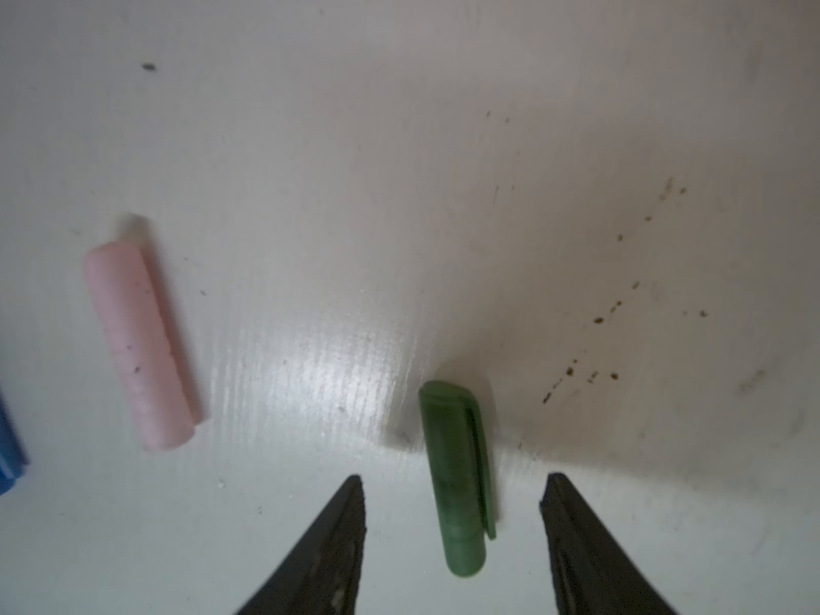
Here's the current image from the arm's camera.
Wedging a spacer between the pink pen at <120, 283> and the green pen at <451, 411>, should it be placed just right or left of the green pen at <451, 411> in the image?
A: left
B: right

A

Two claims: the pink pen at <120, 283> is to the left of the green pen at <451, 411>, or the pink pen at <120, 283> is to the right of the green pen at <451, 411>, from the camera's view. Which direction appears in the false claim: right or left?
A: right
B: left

A

